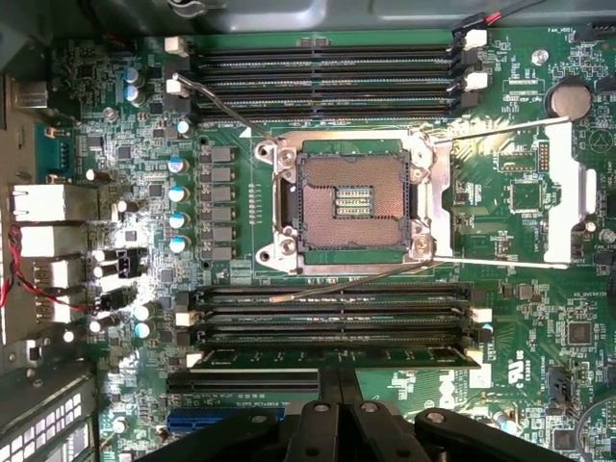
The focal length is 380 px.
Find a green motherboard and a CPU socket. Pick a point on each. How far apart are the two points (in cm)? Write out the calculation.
Green motherboard: pixel (551, 324), depth ≈ 20.2 cm
CPU socket: pixel (375, 201), depth ≈ 20.0 cm
Difference in the image plane ≈ 11.6 cm
Depth difference = 20.2 - 20.0 = 0.2 cm
Total distance = √(difference in the image plane² + depth difference²) = √(11.6² + 0.2²) = 11.6 cm
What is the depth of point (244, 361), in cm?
18.4
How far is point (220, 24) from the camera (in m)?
0.198
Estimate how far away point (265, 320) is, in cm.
20.5
